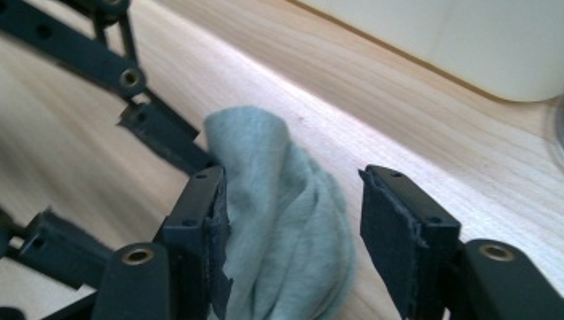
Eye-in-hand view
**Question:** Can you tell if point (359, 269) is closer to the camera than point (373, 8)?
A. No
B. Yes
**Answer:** B.

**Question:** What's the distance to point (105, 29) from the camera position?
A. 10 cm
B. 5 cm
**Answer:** A.

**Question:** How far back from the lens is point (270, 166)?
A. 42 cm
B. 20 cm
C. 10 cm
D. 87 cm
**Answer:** C.

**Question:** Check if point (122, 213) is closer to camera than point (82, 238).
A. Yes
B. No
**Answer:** B.

